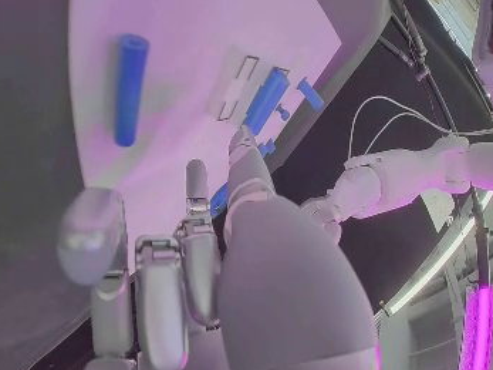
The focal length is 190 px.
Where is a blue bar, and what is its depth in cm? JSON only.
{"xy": [132, 47], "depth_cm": 6.3}
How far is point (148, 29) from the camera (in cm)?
7.0
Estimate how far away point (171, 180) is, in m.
0.20
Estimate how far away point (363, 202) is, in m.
0.34
